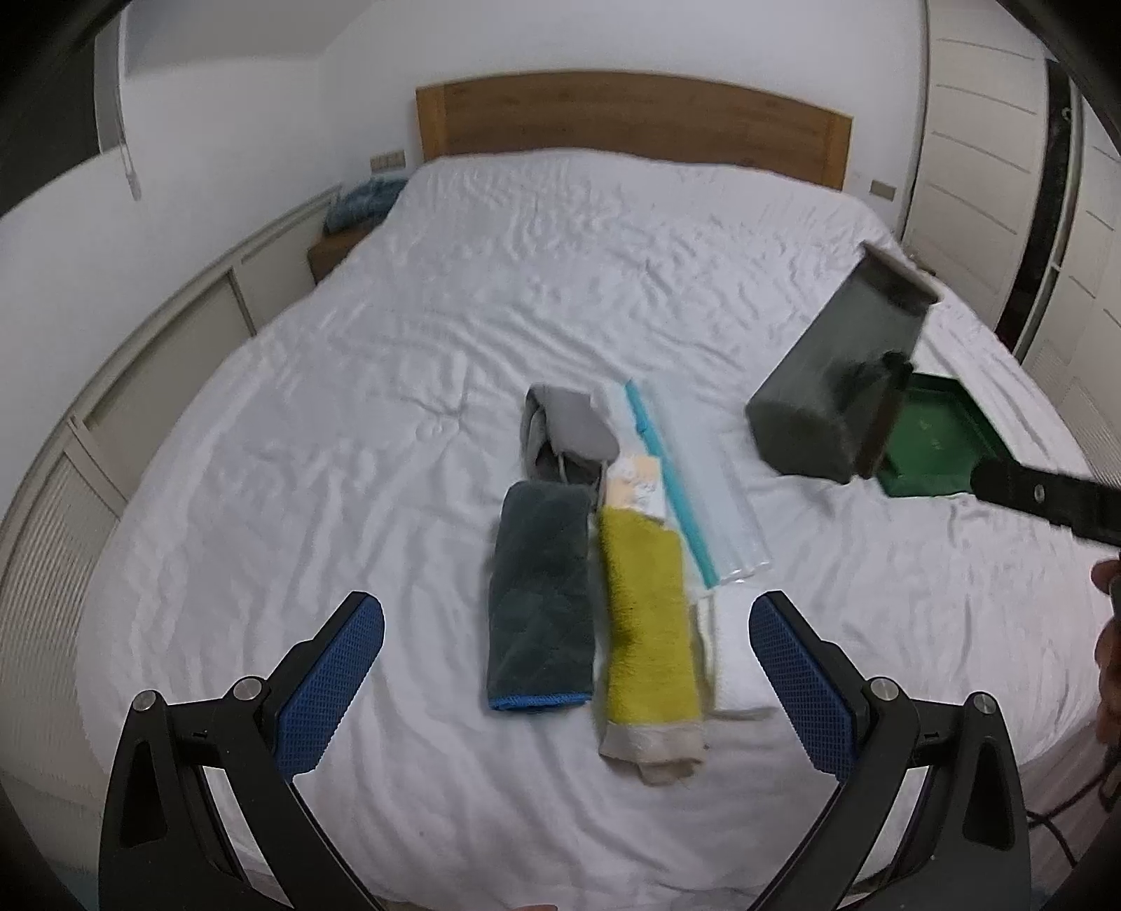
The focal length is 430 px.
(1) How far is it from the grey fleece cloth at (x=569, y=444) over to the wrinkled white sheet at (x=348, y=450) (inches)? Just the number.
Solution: 9
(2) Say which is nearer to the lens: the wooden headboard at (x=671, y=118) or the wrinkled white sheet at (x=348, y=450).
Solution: wrinkled white sheet
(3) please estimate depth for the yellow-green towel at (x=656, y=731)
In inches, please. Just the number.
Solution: 9
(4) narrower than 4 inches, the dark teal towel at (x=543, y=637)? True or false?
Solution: true
